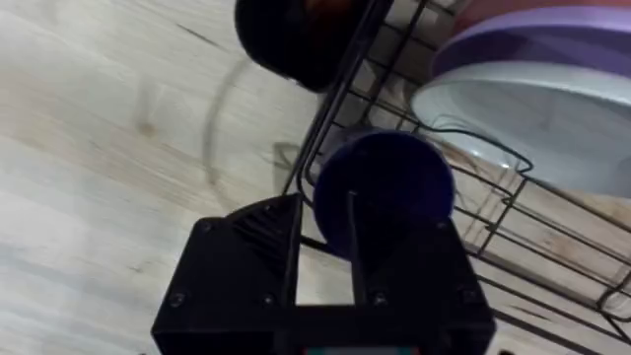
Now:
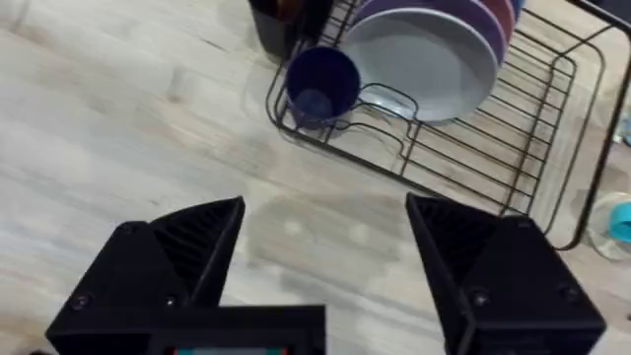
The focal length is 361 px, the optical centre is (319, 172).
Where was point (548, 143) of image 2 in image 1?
out of view
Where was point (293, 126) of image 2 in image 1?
hidden
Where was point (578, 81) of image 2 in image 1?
out of view
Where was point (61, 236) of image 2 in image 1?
[22, 305]
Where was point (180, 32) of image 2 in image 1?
[144, 12]
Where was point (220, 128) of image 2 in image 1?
[217, 173]
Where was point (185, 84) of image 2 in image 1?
[160, 104]
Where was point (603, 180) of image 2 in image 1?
out of view
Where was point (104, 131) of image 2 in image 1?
[49, 176]
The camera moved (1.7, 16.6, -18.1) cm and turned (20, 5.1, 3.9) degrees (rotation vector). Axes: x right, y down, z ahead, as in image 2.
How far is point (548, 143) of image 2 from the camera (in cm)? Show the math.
Match in image 1: out of view, so can't triangulate
Depth ≈ 52.9 cm
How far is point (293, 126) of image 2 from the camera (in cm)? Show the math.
Match in image 1: hidden, so can't triangulate
Depth ≈ 47.4 cm
